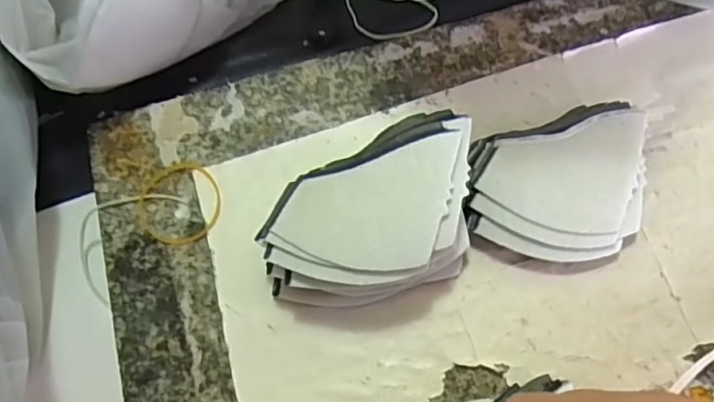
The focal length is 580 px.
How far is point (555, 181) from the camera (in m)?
0.287
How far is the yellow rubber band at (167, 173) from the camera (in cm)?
31.7
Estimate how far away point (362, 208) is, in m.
0.260
